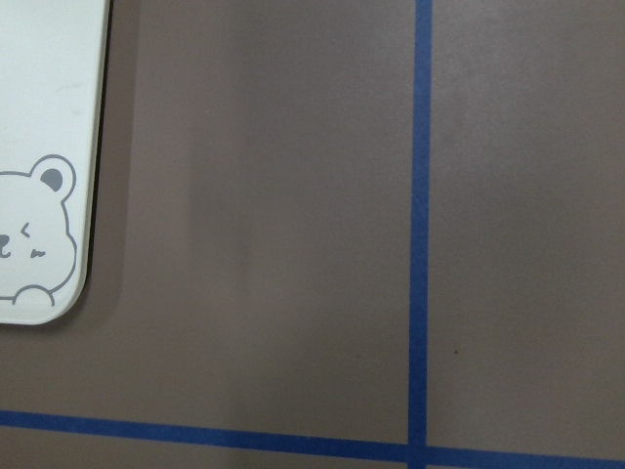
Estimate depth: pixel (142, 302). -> 289 millimeters
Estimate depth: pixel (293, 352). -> 270 millimeters
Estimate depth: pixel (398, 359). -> 259 millimeters
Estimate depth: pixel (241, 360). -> 275 millimeters
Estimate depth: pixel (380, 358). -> 261 millimeters
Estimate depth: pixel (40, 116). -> 313 millimeters
